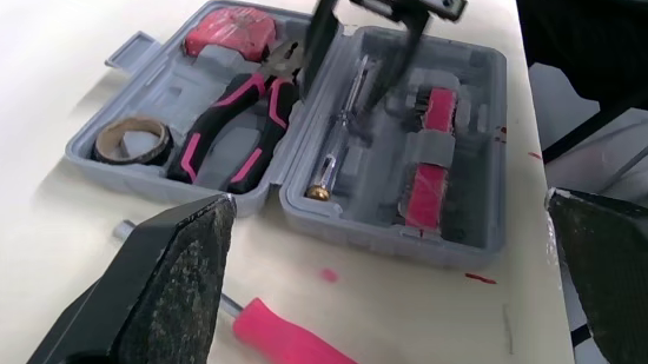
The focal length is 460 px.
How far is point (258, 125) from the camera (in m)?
0.288
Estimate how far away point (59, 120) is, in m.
0.289
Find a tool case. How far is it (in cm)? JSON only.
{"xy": [172, 87], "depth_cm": 31.0}
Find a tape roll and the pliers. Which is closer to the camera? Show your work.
Tape roll: at (108, 150), depth ≈ 26.0 cm
Pliers: at (273, 79), depth ≈ 31.2 cm
Compare the depths: 26.0 < 31.2
Closer: tape roll
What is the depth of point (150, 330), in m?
0.061
